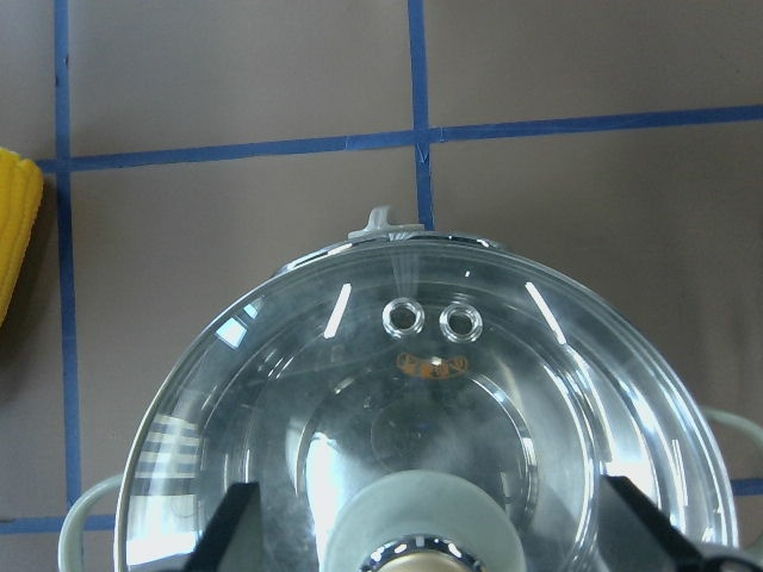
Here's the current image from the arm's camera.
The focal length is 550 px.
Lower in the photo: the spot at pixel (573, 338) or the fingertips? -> The fingertips are lower in the photo.
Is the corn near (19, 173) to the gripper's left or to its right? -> Easy: left.
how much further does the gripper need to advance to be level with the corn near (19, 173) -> It's 7.5 inches.
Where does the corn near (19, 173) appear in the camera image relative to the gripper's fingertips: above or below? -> In the camera image, the corn near (19, 173) is above the gripper's fingertips.
